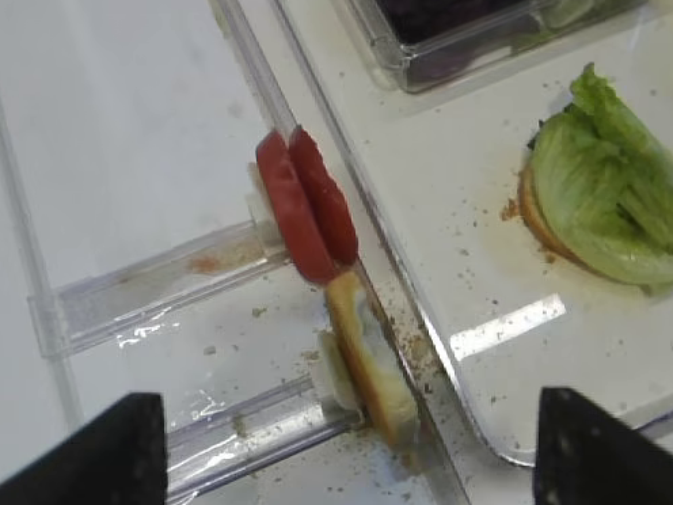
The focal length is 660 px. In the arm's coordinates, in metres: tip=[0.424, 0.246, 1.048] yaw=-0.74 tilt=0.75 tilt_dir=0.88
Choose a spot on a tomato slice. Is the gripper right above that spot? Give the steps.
Tomato slice: at (327, 201)
Spot straight below the gripper: (367, 503)
Error right in the image ~ -0.016 m
Error up in the image ~ 0.140 m
Image right, in the arm's axes = (cos(yaw), sin(yaw)) = (cos(-0.74), sin(-0.74)) = (0.738, -0.674)
Image up, in the arm's axes = (-sin(yaw), cos(yaw)) = (0.674, 0.738)
Move = error right * image right + error up * image up = -0.016 * (0.738, -0.674) + 0.140 * (0.674, 0.738) = (0.083, 0.114) m
New position = tip + move = (0.424, 0.246) + (0.083, 0.114) = (0.507, 0.360) m
Distance to move = sqrt(0.083**2 + 0.114**2) = 0.141 m
Lined up (within 0.02 m)? 0.141 >= 0.02, so no
